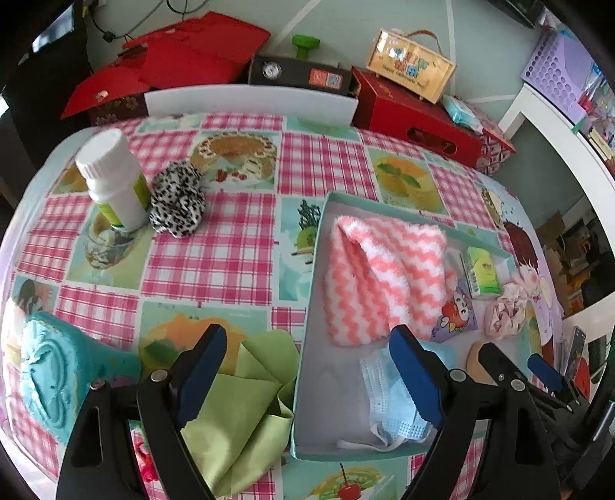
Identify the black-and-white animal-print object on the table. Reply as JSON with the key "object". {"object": "scrunchie"}
am i right that the green cloth seen at (x=246, y=408) is further from camera than the spot at pixel (x=213, y=289) No
I'm trying to figure out if the spot at pixel (x=476, y=275) or the blue face mask seen at (x=388, y=400) is closer to the camera. Which? The blue face mask seen at (x=388, y=400)
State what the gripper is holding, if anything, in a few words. Nothing, its jaws are open
Give me the range from the camera to the leopard scrunchie seen at (x=177, y=204). ~0.197 m
Report the depth value at the white bottle seen at (x=115, y=181). ~0.143 m
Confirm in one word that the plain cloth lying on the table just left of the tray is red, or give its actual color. Green
